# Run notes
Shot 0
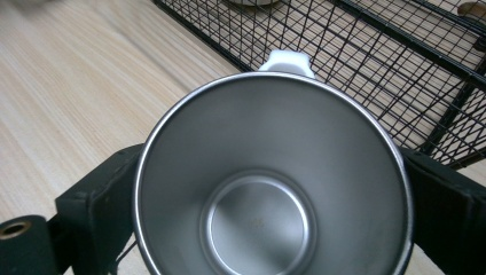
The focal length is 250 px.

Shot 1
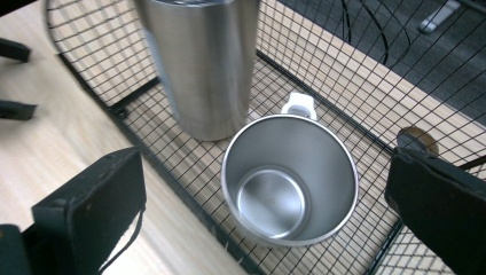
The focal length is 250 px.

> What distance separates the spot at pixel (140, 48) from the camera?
about 35.1 cm
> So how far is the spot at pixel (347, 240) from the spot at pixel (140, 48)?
about 35.4 cm
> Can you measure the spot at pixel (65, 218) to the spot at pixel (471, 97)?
about 157.3 cm
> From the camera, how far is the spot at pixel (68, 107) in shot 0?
about 21.1 cm
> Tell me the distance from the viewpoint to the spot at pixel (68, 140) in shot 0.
about 19.8 cm
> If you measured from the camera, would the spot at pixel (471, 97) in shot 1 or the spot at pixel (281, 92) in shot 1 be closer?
the spot at pixel (281, 92) in shot 1
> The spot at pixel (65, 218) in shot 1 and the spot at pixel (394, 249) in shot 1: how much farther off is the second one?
about 19.3 cm
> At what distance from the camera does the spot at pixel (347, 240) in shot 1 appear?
about 24.7 cm
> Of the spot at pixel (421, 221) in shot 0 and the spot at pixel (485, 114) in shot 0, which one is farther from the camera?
the spot at pixel (485, 114) in shot 0
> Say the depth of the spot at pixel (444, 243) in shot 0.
about 6.4 cm
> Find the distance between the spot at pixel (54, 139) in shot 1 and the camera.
about 28.4 cm
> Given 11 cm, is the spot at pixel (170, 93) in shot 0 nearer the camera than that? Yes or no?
no
